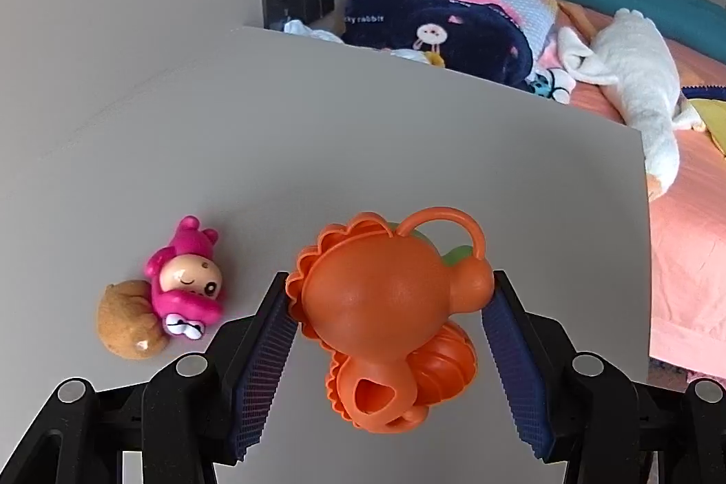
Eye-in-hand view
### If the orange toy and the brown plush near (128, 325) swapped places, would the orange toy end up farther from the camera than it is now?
Yes.

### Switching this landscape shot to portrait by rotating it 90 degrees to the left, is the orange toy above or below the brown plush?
Above.

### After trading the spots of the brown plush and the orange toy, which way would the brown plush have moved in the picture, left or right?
Right.

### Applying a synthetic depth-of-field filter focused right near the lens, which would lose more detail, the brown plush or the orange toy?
The brown plush.

